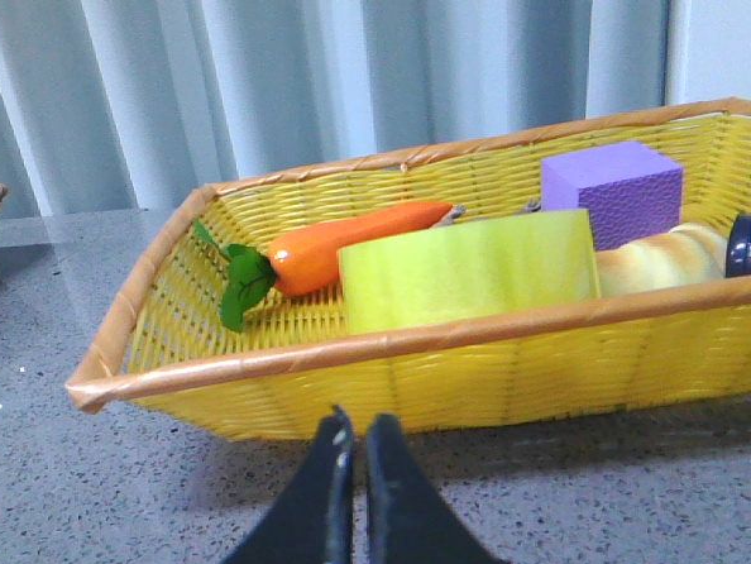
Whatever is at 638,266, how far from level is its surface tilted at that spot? about 31°
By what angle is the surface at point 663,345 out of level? about 64°
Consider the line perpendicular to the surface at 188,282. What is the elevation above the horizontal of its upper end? about 24°
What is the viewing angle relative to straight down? about 67°
